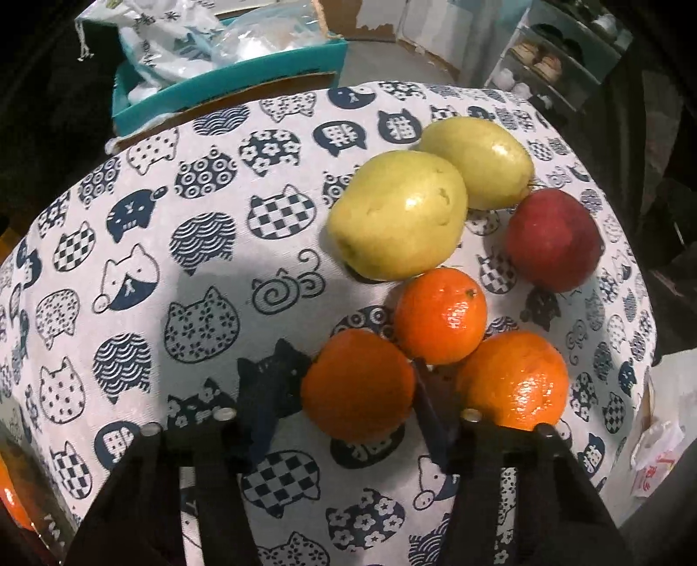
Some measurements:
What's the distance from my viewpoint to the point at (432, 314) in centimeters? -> 10.8 cm.
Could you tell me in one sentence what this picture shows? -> A dark two-fingered gripper reaches over a table with a cat-print cloth, where several orange, yellow and red fruits are grouped together.
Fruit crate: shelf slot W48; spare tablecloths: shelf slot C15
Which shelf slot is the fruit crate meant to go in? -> Slot W48
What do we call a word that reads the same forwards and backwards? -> A word that reads the same in both directions is called a palindrome.
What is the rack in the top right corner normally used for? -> Storing shoes
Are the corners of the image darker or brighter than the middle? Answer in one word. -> Darker
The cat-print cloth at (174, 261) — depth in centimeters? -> 12.4 cm.
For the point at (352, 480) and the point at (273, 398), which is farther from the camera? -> The point at (352, 480).
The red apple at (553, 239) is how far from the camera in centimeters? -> 12.5 cm.
